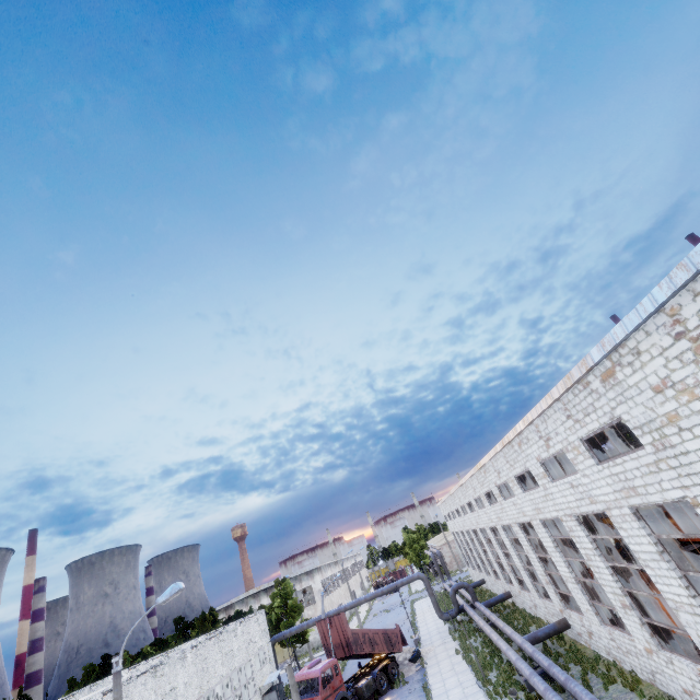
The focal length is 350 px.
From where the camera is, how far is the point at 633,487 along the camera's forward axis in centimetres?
1148

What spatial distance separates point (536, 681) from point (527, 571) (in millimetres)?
10972

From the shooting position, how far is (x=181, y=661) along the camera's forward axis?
22.1 meters

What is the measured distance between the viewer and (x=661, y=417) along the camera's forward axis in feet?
30.9

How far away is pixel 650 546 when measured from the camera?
38.7ft

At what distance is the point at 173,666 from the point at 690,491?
27.9m

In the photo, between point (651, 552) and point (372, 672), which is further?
point (372, 672)

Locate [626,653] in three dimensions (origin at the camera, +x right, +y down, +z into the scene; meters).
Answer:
(12.77, 14.04, 16.19)

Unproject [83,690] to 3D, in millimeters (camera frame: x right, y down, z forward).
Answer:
(-25777, 32975, 33875)

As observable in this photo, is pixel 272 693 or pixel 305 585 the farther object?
pixel 305 585

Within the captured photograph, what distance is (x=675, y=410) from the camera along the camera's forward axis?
8.93 meters

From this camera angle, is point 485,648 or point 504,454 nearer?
point 504,454

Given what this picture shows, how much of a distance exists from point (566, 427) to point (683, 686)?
10.2 metres

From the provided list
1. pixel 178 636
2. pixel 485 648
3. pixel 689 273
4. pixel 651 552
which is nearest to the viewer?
pixel 689 273

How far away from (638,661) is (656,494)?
1098 centimetres

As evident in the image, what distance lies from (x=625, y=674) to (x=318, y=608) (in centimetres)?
4864

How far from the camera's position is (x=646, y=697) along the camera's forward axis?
47.5 ft

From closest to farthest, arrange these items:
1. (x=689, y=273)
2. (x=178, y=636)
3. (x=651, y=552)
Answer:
(x=689, y=273)
(x=651, y=552)
(x=178, y=636)

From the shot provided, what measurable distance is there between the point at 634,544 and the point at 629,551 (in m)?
28.2

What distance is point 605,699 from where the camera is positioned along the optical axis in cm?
1539

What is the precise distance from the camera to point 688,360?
8109mm

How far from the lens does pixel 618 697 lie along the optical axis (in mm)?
15172

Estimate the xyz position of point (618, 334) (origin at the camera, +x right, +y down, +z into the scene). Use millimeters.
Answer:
(7210, -426, 9398)
